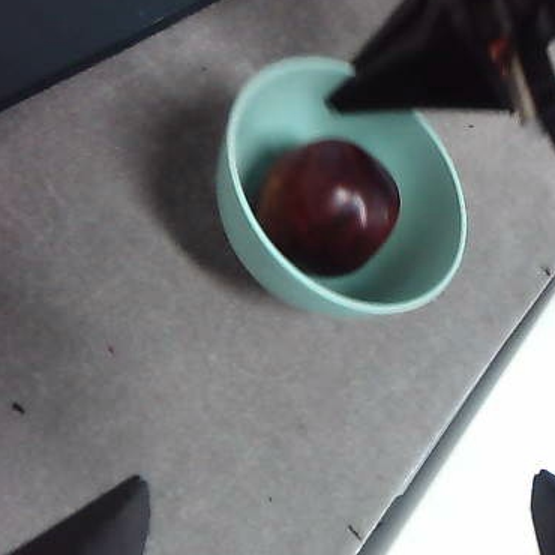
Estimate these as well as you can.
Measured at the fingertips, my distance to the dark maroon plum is 19.5 cm.
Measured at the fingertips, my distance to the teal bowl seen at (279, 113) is 23.8 cm.
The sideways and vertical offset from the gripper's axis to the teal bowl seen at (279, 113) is 3.1 cm to the left and 5.3 cm up.
